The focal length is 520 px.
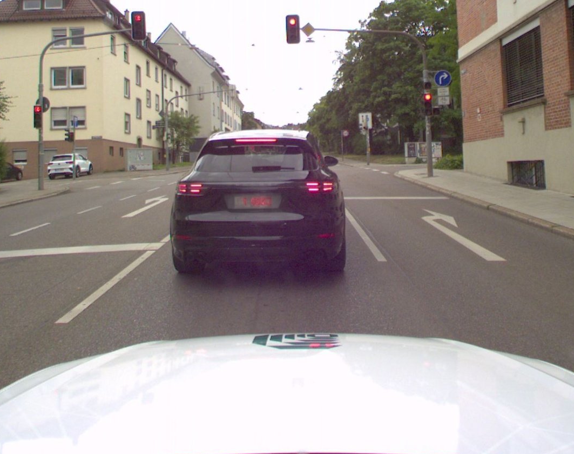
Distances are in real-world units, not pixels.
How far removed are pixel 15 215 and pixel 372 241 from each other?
950 centimetres

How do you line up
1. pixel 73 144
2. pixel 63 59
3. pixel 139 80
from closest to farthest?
pixel 73 144, pixel 63 59, pixel 139 80

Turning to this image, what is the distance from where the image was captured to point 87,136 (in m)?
37.0

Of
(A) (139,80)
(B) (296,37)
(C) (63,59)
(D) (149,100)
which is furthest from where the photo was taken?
(D) (149,100)

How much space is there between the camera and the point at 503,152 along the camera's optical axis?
15.9m

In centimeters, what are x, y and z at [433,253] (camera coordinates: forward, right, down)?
(721, 196, 31)

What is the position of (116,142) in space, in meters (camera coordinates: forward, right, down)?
(39.88, -13.15, -6.44)

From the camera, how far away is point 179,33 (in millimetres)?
66008

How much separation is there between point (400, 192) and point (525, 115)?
13.2 ft

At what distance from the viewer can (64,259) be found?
7306mm

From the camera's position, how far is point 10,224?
37.4 ft

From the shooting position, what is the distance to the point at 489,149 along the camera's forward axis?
55.8ft

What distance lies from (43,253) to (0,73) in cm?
3529

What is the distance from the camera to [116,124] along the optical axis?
130 ft

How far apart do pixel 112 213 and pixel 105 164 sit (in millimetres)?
27181

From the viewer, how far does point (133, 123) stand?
43.8 m

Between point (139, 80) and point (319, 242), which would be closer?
point (319, 242)

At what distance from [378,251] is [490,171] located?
37.8 ft

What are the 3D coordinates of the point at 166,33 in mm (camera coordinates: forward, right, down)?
(66055, -16112, -25220)

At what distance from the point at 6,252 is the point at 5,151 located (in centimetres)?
1247

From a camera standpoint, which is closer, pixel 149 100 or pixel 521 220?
pixel 521 220

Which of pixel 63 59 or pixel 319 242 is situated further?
pixel 63 59

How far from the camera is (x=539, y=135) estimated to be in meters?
13.5
